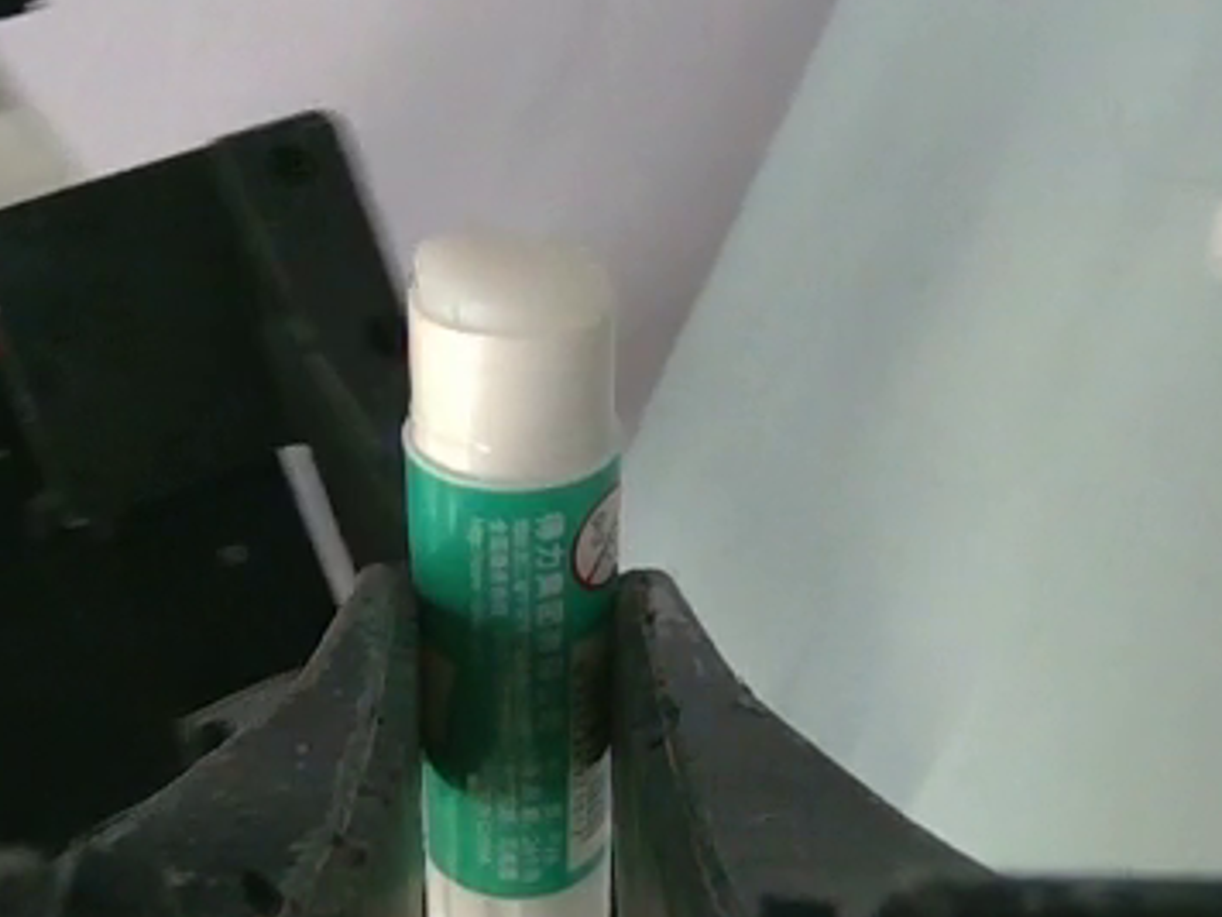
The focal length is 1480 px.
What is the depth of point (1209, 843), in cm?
42.8
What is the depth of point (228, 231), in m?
0.233
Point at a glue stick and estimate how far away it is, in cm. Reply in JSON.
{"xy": [513, 321], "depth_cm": 11.8}
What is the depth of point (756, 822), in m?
0.085
